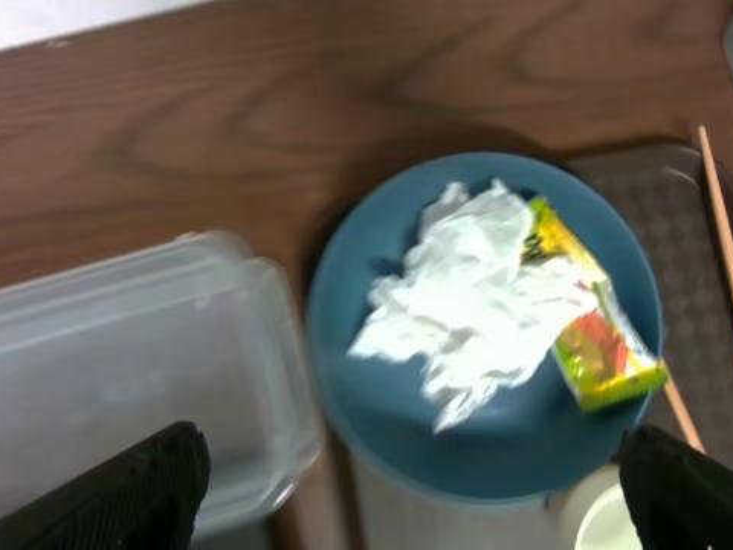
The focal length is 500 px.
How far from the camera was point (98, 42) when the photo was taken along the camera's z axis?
1.259ft

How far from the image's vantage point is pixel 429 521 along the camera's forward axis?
0.313 meters

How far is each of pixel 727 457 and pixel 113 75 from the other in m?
0.499

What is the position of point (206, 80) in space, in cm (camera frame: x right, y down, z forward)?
(-11.5, -14.1, 37.1)

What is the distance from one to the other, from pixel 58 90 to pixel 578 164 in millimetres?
377

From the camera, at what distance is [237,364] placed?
33.6cm

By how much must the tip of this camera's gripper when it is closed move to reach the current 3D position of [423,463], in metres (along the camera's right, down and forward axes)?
(0.026, 0.077, 0.193)

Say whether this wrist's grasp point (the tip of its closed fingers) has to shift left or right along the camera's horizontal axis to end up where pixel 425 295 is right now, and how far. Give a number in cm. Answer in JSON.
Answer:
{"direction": "right", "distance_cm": 2.8}

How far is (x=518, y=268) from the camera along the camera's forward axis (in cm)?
29.6

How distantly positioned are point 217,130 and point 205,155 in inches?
0.78

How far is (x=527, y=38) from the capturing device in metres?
0.347

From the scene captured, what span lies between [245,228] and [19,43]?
217 mm

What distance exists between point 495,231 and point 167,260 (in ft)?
0.592

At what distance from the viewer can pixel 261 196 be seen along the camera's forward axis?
35.5 centimetres

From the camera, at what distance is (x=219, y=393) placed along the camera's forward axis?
0.336 meters

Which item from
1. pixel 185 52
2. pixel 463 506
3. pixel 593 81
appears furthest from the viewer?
pixel 185 52

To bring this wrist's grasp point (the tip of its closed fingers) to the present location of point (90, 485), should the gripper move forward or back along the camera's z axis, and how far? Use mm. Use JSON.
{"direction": "back", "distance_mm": 19}

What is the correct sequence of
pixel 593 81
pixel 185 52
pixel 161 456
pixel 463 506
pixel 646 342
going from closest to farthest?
pixel 161 456
pixel 646 342
pixel 463 506
pixel 593 81
pixel 185 52

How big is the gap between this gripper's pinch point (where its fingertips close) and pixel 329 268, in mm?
202

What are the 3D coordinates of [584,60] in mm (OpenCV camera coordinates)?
(155, -153, 340)

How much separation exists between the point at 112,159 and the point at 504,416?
1.071 feet

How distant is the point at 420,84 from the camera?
352 mm

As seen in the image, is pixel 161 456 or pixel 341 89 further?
pixel 341 89

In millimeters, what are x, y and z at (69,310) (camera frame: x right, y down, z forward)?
(-164, 20, 291)

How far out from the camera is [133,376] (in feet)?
1.123

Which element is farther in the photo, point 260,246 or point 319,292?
point 260,246

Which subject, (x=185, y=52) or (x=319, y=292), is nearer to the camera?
(x=319, y=292)
